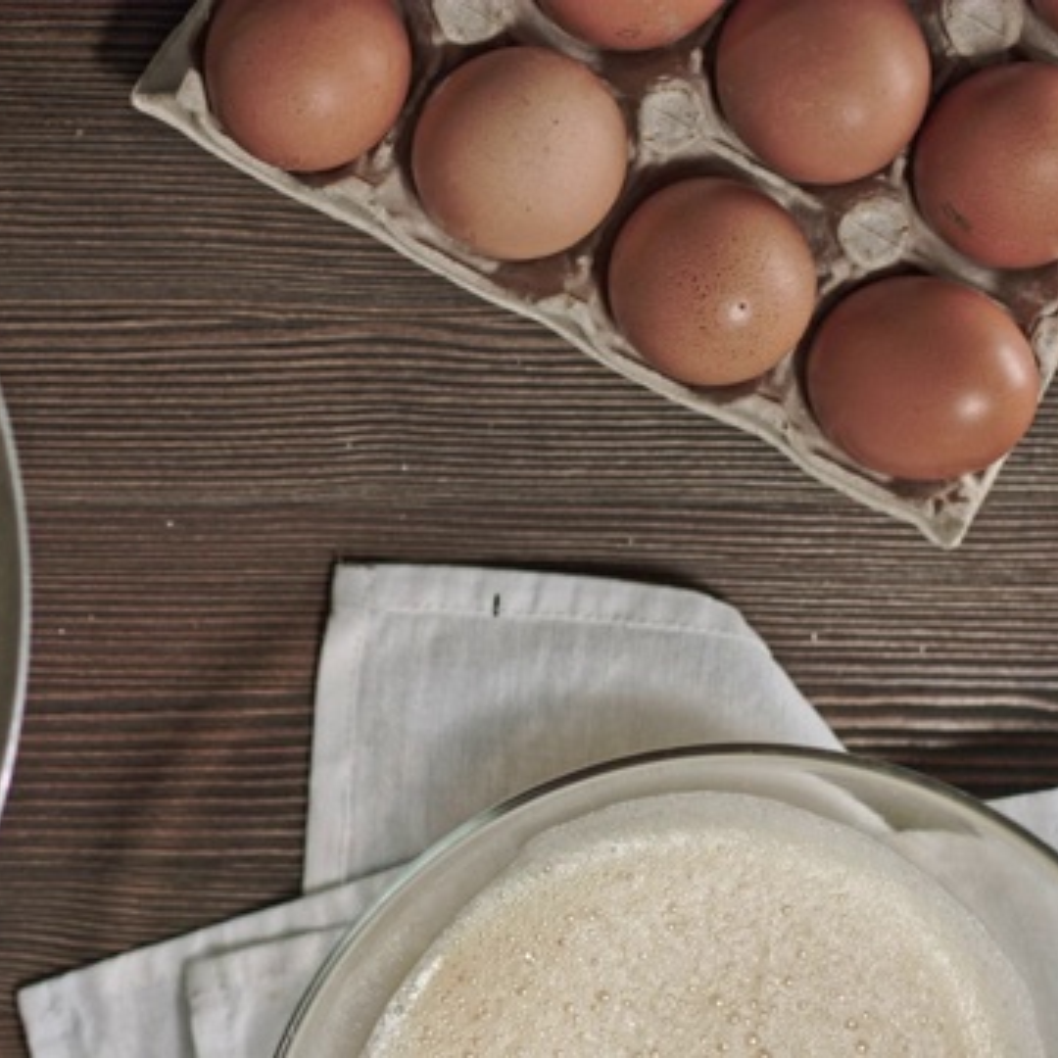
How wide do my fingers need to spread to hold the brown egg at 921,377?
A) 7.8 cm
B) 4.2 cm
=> B
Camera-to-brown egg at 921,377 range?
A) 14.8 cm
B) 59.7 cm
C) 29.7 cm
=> B
